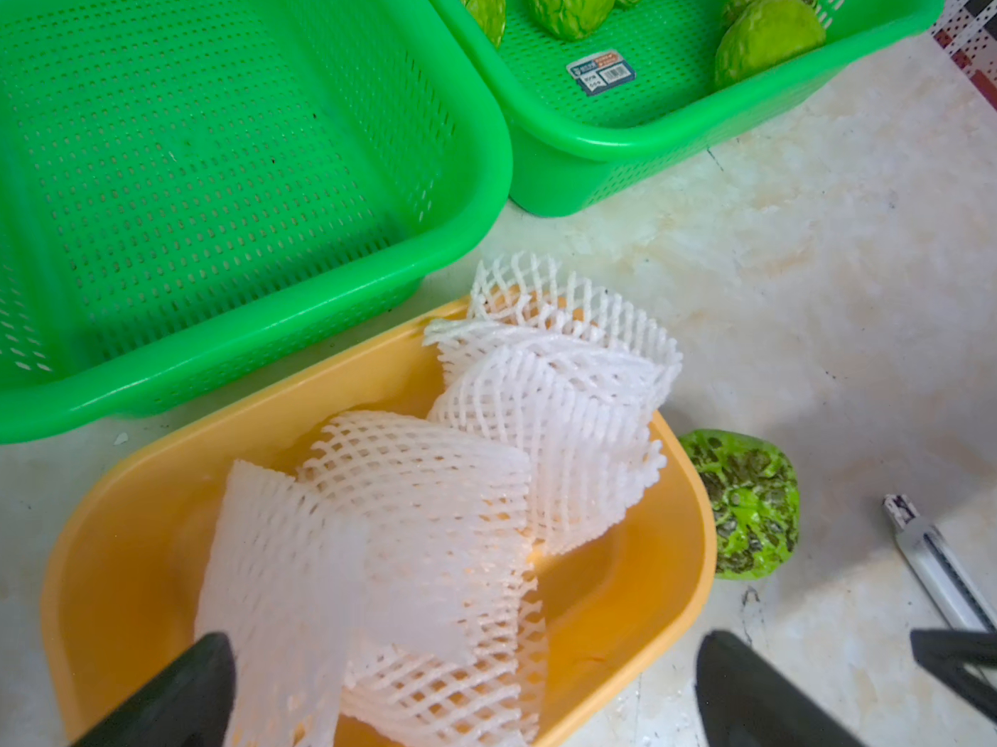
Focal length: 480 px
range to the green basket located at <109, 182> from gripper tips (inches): 13.1
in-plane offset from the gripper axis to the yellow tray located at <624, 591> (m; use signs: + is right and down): [+0.079, +0.102]
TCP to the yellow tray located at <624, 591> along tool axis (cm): 10.7
